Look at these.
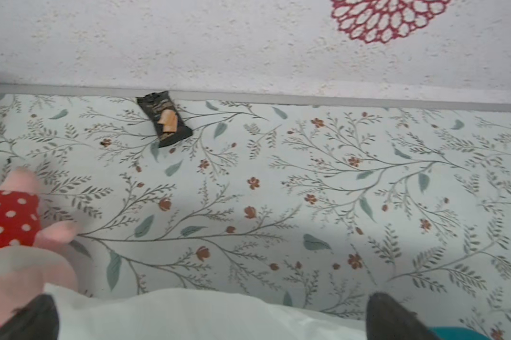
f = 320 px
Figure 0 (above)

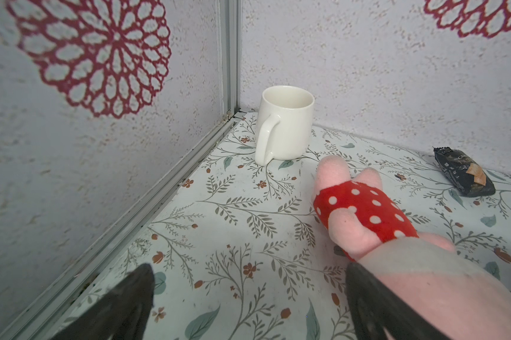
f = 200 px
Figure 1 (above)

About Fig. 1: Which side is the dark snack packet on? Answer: right
